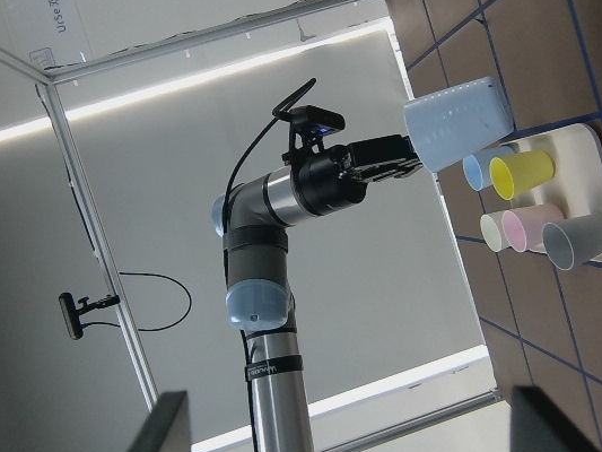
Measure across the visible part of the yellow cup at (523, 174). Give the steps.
True size ≈ 6.5 cm
Opposite edges: (517, 153), (528, 190)
Size in the image = √((528 − 517)² + (190 − 153)²) = 39 px
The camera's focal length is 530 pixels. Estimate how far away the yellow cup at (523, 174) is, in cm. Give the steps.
Distance from the camera = focal length × true size / size in the image = 530 × 6.5 / 39 = 88.3 cm
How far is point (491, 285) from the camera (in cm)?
131.3
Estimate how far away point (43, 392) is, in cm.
249.2
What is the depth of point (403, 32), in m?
1.374
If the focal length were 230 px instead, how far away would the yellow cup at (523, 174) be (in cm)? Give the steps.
Distance from the camera = focal length × true size / size in the image = 230 × 6.5 / 39 = 38.3 cm
